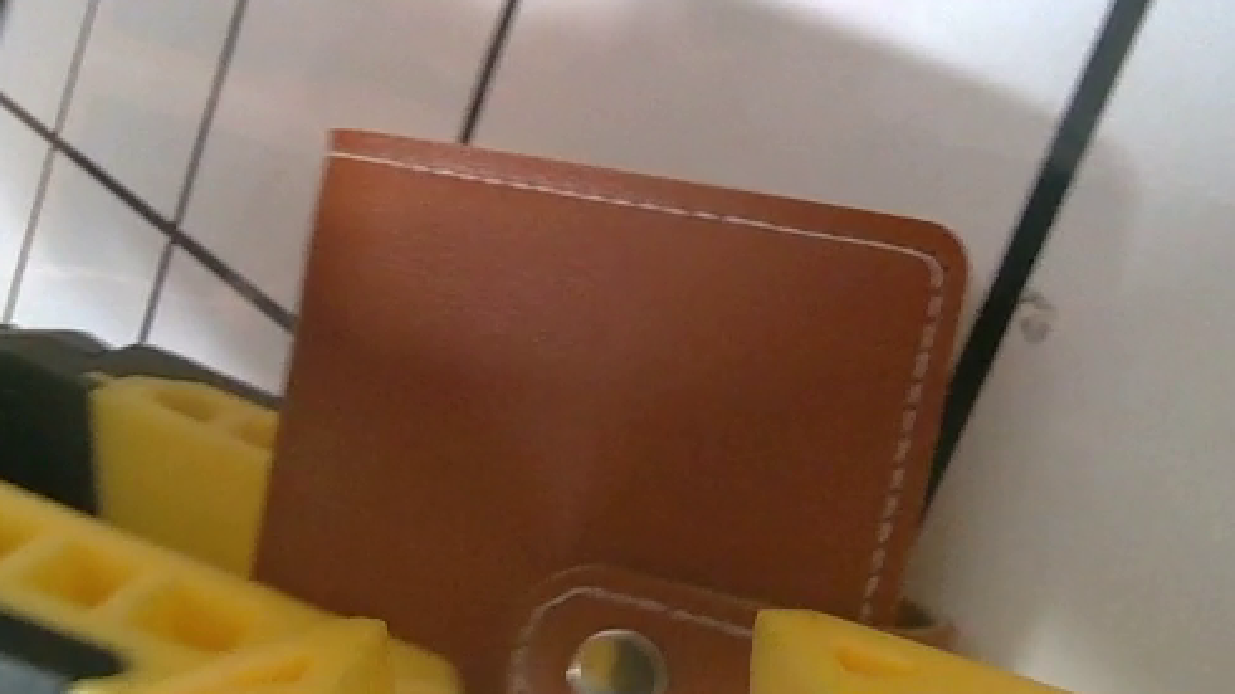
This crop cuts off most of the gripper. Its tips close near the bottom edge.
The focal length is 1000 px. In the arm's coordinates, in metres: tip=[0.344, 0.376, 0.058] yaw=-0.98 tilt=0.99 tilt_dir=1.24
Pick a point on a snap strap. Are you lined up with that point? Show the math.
Snap strap: at (614, 672)
Going straight down, the gripper lands at: (658, 655)
Offset right in the image ≈ -0.005 m
Offset up in the image ≈ -0.002 m
Image right, in the arm's axes = (cos(yaw), sin(yaw)) = (cos(-0.98), sin(-0.98)) = (0.557, -0.830)
Image up, in the arm's axes = (-sin(yaw), cos(yaw)) = (0.830, 0.557)
Move = offset right × image right + offset up × image up = -0.005 × (0.557, -0.830) + (-0.002) × (0.830, 0.557) = (-0.004, 0.003) m
Goal = tip + move = (0.344, 0.376) + (-0.004, 0.003) = (0.340, 0.379) m
Distance to move = √((-0.004)² + 0.003²) = 0.005 m
Lined up (within 0.02 m)? 0.005 < 0.02, so yes
